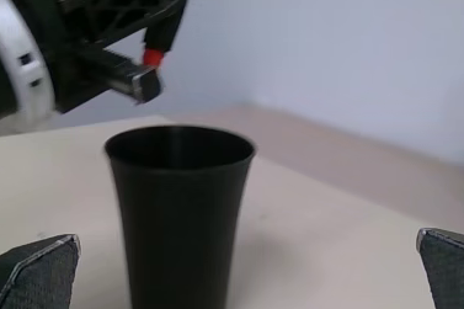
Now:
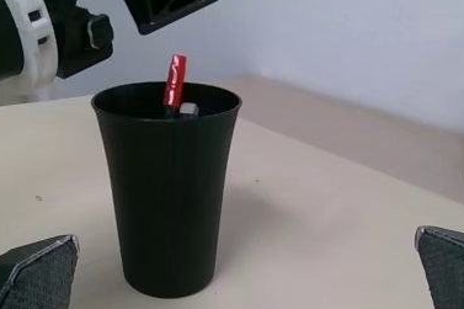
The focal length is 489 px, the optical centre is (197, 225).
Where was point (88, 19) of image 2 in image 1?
moved
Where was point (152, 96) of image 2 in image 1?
[161, 140]
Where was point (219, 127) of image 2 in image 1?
[232, 176]
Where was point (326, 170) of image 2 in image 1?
[332, 206]
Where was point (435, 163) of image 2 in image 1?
[439, 198]
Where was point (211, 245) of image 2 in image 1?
[222, 291]
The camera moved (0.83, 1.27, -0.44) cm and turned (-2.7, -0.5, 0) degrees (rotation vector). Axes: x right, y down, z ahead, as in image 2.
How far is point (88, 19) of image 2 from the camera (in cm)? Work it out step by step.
In image 1: it moved, so can't triangulate
Depth ~ 19.6 cm
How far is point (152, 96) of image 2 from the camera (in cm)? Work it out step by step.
In image 1: (161, 140)
Lens distortion: small
Without the rotation = (161, 140) rotated by (2.7, 0.5, 0) degrees = (165, 116)
Shift in y = 116 - 96 = 20 px
Pixels from centre = 116 - 225 = -109 px
Depth = (focal length * move down - pixels from centre * move ahead) / shift = (489 * 1.27 - (-109) * (-0.44)) / 20 = (621.03 - 47.96) / 20 = 573.07 / 20 = 28.7 cm
